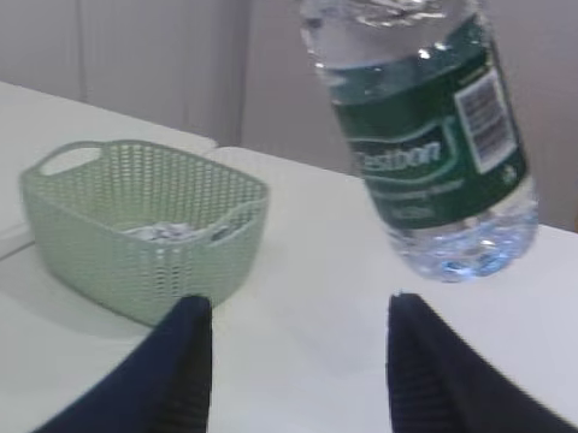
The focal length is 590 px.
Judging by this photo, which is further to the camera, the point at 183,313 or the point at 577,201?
the point at 577,201

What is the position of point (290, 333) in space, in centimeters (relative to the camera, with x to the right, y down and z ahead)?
(0.2, 9.9, 51.0)

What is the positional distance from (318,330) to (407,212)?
1.030 ft

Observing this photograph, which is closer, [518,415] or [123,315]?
[518,415]

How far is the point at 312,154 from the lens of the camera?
1.972 metres

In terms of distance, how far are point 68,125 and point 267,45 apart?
109.7cm

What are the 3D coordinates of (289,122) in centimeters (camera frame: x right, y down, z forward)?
(0.2, -31.6, 196.0)

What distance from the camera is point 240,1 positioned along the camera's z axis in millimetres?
1809

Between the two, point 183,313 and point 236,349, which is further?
point 236,349

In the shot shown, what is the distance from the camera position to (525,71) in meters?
1.654

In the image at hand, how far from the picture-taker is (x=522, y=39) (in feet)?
5.312

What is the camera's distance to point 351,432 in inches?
16.71

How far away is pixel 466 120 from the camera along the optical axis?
7.89 inches

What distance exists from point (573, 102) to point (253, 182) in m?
1.400

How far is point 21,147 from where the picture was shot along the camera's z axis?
0.815 metres

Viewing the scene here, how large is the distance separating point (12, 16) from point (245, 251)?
3.003 feet

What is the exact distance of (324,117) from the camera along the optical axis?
6.229 feet
